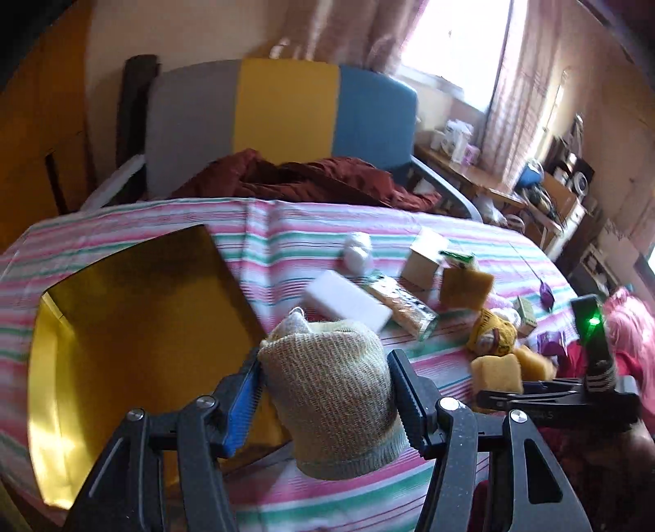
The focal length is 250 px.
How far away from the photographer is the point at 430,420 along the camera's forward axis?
6.8cm

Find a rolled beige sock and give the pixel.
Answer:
[331,393]

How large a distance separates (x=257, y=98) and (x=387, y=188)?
23.70 inches

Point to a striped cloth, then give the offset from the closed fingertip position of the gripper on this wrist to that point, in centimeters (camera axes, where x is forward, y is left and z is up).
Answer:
(286, 229), offset (27.6, 6.5, 13.0)

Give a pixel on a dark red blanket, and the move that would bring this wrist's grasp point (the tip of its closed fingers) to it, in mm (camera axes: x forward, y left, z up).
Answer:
(311,180), offset (441, 36, 293)

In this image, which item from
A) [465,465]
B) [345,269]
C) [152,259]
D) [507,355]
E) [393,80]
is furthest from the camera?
[393,80]

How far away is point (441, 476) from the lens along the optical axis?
44 mm

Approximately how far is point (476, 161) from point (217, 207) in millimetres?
1598

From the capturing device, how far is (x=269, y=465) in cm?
16.7

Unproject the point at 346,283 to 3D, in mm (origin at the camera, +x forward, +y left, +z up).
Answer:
(311, -25, 4)

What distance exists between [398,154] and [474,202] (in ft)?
1.56

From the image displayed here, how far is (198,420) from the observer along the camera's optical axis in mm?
63

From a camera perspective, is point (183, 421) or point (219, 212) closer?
point (183, 421)

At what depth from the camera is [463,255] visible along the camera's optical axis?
32.2 cm

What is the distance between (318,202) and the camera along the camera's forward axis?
1.866ft

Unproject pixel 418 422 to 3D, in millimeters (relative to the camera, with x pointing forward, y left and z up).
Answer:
(70, -30, -44)

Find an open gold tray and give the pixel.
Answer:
(123, 327)

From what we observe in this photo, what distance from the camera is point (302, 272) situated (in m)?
0.34

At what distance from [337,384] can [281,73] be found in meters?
1.03

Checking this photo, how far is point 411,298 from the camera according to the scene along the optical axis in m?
0.32

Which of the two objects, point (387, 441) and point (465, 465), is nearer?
point (465, 465)
